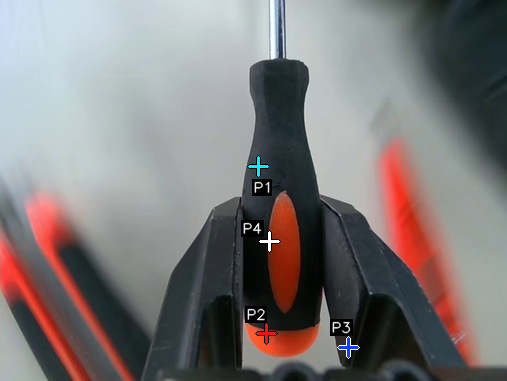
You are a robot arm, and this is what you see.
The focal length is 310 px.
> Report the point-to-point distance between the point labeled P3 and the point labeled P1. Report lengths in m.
Around 0.046 m.
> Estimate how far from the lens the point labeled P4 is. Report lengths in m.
That's 0.078 m.
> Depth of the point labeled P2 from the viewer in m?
Roughly 0.081 m from the viewpoint.
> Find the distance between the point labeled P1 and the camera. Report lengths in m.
Its depth is about 0.081 m.
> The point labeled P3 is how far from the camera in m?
Maybe 0.064 m.
